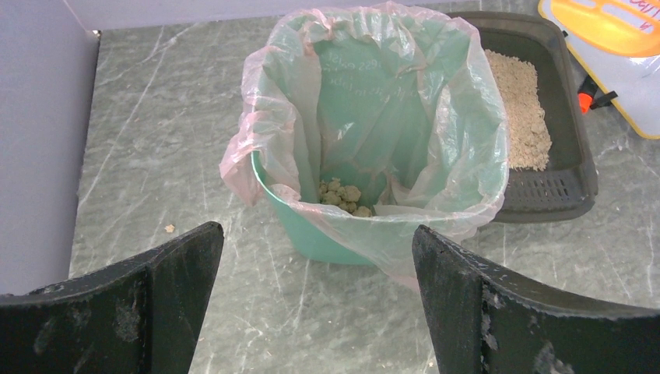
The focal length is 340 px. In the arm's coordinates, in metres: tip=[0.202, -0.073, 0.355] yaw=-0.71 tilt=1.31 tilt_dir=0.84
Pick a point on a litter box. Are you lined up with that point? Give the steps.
Litter box: at (549, 195)
Spot straight below the gripper: (307, 304)
Error right in the picture ≈ 0.329 m
Error up in the picture ≈ 0.140 m
Picture right, in the arm's axes = (cos(yaw), sin(yaw)) = (cos(-0.71), sin(-0.71)) = (0.758, -0.652)
Picture up, in the arm's axes = (-sin(yaw), cos(yaw)) = (0.652, 0.758)
Move = error right × picture right + error up × picture up = 0.329 × (0.758, -0.652) + 0.140 × (0.652, 0.758) = (0.341, -0.108) m
New position = tip + move = (0.202, -0.073) + (0.341, -0.108) = (0.543, -0.181) m
Length of the move = √(0.341² + (-0.108)²) = 0.358 m
Lined up (within 0.02 m)? 0.358 ≥ 0.02, so no
